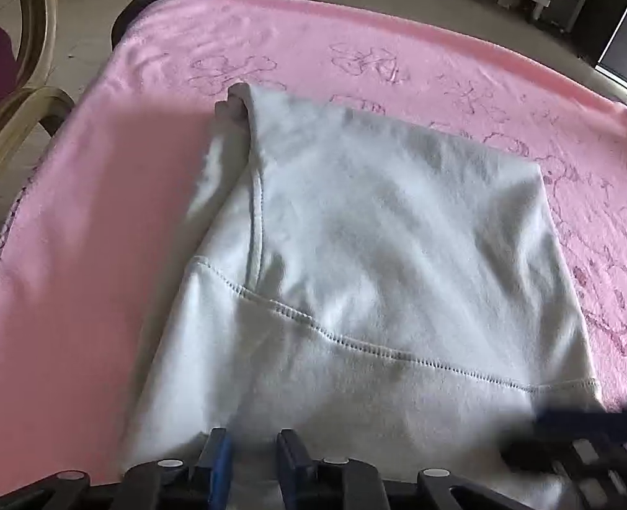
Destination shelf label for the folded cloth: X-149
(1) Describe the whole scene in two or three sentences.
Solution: A pale grey piece of clothing or cloth with a stitched seam lies folded on a pink cover with a floral pattern. Dark gripper fingers reach in from the bottom edge, and another dark, blurry object is at the lower right. Part of a curved chair-like frame shows at the upper left, with a light floor behind.
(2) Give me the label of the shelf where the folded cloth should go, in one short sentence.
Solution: The folded cloth should go to the shelf labelled X-149.
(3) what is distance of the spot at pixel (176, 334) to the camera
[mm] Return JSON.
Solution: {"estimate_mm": 150}
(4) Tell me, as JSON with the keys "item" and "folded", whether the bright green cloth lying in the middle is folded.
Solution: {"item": "pale grey cloth, not bright green", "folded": true}
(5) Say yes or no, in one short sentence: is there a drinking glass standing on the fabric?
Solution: No, there is no drinking glass on the fabric.
